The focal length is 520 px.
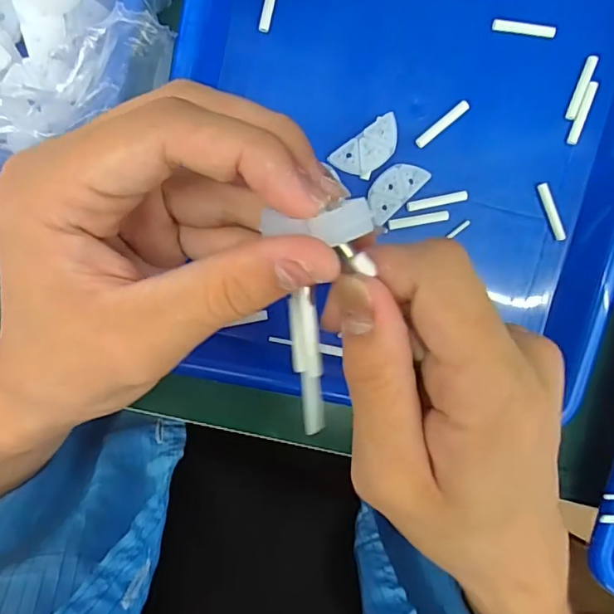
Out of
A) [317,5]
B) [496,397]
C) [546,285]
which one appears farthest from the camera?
[546,285]

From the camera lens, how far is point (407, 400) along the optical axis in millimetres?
152

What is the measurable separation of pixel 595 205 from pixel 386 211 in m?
0.12

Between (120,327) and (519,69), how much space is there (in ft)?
0.84

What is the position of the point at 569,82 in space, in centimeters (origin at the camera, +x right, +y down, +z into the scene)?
(14.4, -12.3, 28.5)

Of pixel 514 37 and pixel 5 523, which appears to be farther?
pixel 514 37

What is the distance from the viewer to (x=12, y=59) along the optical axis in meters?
0.25

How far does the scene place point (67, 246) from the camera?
143 mm

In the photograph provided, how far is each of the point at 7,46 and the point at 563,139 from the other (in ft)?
0.96

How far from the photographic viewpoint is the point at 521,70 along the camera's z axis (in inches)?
11.14

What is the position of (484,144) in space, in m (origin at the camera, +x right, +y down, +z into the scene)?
(0.098, -0.089, 0.286)

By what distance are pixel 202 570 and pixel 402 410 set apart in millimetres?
130

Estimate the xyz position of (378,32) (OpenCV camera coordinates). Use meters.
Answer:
(0.038, -0.146, 0.277)

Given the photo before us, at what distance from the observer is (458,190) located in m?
0.29

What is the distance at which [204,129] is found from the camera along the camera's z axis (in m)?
0.13

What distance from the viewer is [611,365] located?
0.31m

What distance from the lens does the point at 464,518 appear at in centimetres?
15.7

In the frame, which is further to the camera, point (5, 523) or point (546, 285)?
point (546, 285)

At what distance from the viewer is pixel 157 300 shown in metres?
0.14

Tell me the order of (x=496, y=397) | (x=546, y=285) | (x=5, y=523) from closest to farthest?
(x=496, y=397)
(x=5, y=523)
(x=546, y=285)

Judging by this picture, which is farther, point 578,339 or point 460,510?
point 578,339

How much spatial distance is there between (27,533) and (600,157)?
341 mm

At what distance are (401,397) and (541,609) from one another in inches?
4.54
